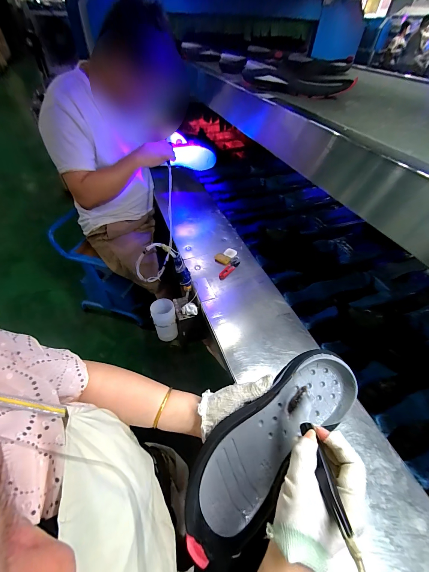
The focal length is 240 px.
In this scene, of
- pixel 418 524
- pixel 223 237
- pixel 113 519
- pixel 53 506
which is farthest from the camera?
pixel 223 237

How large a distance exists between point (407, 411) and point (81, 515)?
66.2 cm

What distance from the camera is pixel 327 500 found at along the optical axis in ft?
0.746

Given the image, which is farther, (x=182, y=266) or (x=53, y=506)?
(x=182, y=266)

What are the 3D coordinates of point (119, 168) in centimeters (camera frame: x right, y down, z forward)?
(-30.5, -37.9, 79.3)

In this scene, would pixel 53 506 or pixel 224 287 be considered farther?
pixel 224 287

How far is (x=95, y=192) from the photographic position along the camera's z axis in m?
0.822

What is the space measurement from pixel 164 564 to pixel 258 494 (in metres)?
0.131

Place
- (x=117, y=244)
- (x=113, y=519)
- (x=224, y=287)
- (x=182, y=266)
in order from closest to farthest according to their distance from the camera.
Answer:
(x=113, y=519) < (x=182, y=266) < (x=224, y=287) < (x=117, y=244)

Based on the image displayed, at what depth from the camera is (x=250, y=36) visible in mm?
1171

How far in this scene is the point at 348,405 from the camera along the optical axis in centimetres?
34.9

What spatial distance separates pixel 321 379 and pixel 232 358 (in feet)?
0.864

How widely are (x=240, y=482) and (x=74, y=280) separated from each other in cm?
142.5

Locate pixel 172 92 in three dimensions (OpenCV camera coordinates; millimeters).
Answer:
(-166, -762, 976)

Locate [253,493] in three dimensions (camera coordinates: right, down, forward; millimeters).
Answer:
(51, 273, 317)

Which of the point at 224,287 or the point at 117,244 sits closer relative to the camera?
the point at 224,287

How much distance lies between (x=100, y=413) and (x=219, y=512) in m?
0.196

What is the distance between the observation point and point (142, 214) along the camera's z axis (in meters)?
1.073

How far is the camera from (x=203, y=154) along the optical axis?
925mm

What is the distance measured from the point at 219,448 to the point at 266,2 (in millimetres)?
1562

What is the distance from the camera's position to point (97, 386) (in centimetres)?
34.5

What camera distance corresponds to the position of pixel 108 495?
0.213m

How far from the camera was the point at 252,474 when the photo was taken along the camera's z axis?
323mm
